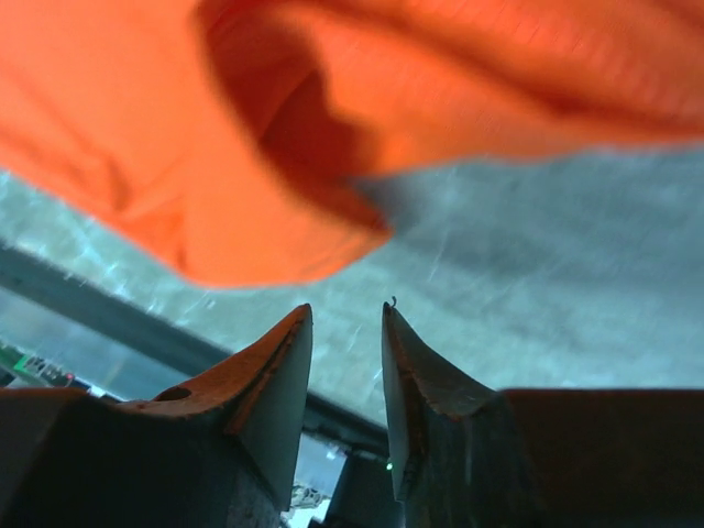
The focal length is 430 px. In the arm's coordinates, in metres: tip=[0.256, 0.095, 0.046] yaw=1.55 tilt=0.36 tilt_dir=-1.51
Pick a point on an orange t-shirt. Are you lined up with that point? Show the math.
Orange t-shirt: at (211, 125)
Spot straight below the gripper: (378, 245)
Gap right in the picture ≈ -0.052 m
Gap up in the picture ≈ 0.050 m
Picture right, in the arm's axes = (cos(yaw), sin(yaw)) = (cos(1.55), sin(1.55)) = (0.021, 1.000)
Picture up, in the arm's axes = (-sin(yaw), cos(yaw)) = (-1.000, 0.021)
Move = gap right · picture right + gap up · picture up = -0.052 · (0.021, 1.000) + 0.050 · (-1.000, 0.021) = (-0.051, -0.051) m
Goal = tip + move = (0.256, 0.095) + (-0.051, -0.051) = (0.205, 0.044) m
Distance to move = √((-0.051)² + (-0.051)²) = 0.072 m
Lined up (within 0.02 m)? 0.072 ≥ 0.02, so no
